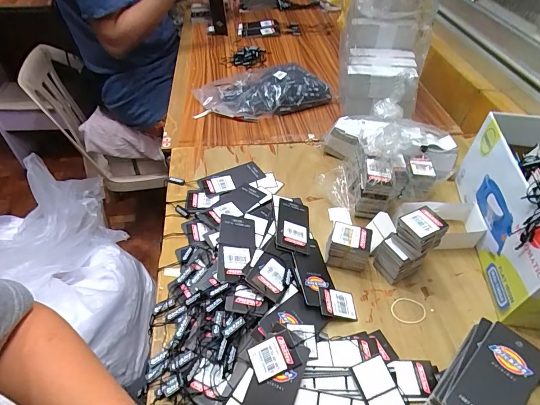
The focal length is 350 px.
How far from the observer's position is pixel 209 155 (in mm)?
630

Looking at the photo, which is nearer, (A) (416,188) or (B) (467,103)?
(A) (416,188)

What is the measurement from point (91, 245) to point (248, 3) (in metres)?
0.96

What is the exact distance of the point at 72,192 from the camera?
1.02 m

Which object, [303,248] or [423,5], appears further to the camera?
[423,5]

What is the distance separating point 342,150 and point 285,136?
0.12m

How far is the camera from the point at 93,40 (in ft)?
3.06

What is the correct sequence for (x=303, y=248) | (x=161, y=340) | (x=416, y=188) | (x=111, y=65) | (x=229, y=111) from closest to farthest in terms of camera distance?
(x=161, y=340), (x=303, y=248), (x=416, y=188), (x=229, y=111), (x=111, y=65)

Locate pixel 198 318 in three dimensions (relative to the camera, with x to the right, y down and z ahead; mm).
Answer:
(-83, 136, 407)

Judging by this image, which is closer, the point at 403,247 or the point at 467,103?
the point at 403,247

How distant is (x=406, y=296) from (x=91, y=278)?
83.5cm

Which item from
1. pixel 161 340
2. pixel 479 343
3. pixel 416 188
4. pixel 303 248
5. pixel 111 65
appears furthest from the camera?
pixel 111 65

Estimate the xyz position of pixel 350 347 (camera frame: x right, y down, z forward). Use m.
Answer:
(0.090, 0.162, 0.391)

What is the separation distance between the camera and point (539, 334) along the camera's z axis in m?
0.42

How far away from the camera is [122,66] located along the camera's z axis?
97.4 cm

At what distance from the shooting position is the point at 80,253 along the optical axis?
1.00 meters

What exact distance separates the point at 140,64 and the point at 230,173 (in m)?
0.63

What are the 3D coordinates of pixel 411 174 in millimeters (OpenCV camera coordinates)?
(223, -45, 549)

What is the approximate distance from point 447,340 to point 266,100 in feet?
1.79

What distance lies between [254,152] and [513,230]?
0.41m

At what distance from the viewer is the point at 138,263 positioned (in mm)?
1066

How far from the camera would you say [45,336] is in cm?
28.0

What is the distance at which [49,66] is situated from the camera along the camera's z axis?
115.8 cm
